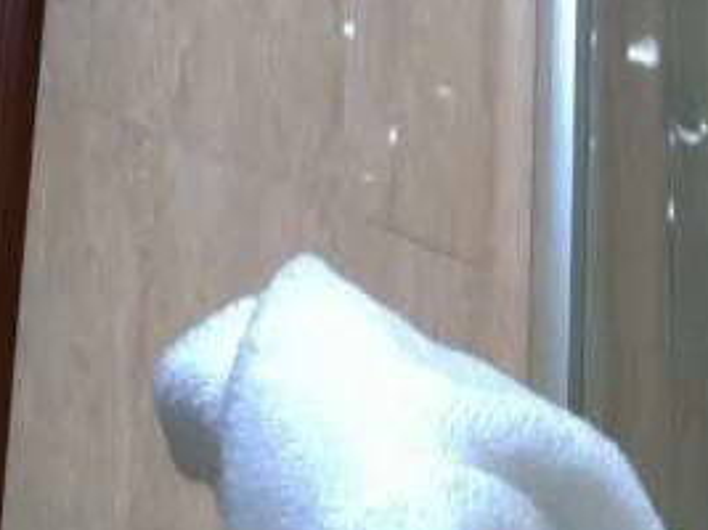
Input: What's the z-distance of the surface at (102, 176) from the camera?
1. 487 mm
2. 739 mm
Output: 1
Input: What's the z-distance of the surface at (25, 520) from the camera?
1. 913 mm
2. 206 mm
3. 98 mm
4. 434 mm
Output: 4
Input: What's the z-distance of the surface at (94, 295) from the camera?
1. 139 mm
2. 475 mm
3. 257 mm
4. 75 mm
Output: 2
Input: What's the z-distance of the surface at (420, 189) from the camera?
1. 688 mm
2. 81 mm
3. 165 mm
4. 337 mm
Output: 1
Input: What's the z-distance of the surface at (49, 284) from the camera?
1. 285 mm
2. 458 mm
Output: 2
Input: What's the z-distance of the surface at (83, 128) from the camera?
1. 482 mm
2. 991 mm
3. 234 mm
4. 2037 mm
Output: 1
